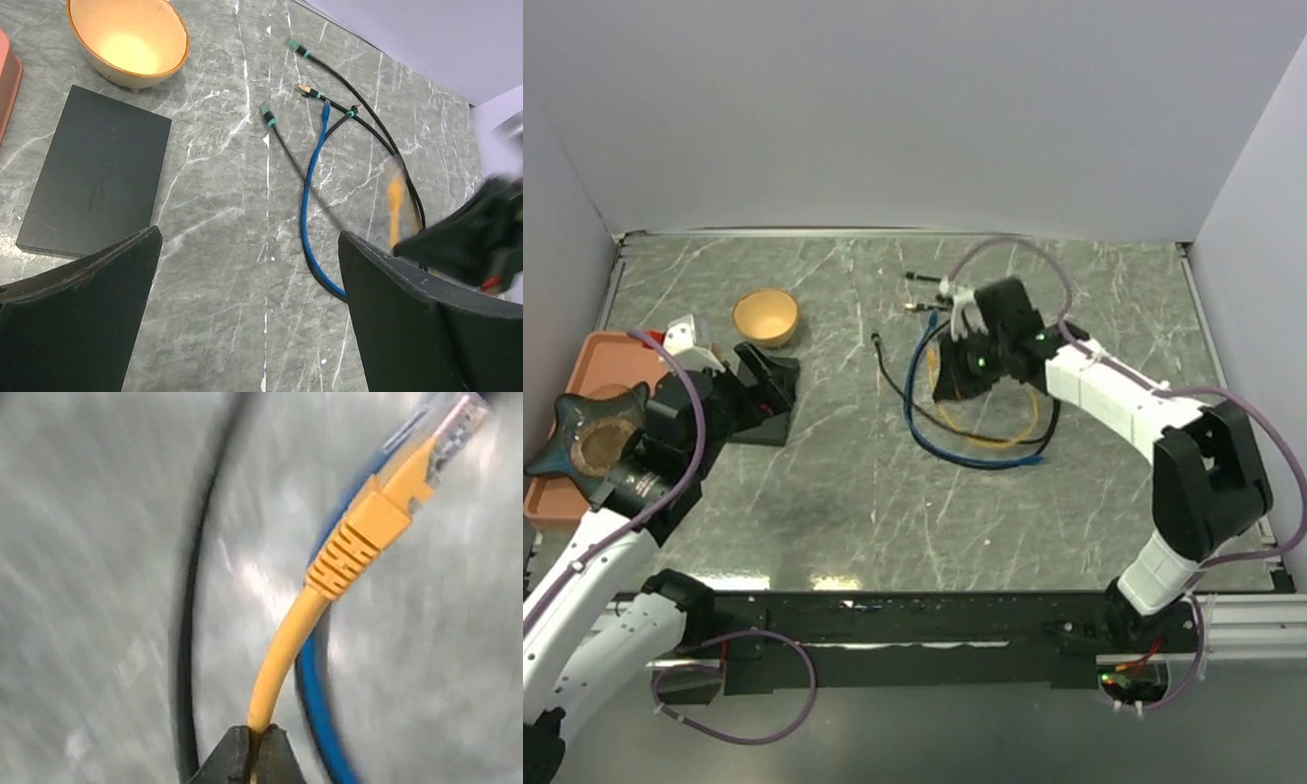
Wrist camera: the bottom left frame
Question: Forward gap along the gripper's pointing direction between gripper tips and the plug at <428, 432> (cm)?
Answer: About 2.0 centimetres

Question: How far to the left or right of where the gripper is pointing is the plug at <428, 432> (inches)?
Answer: 1.3 inches right

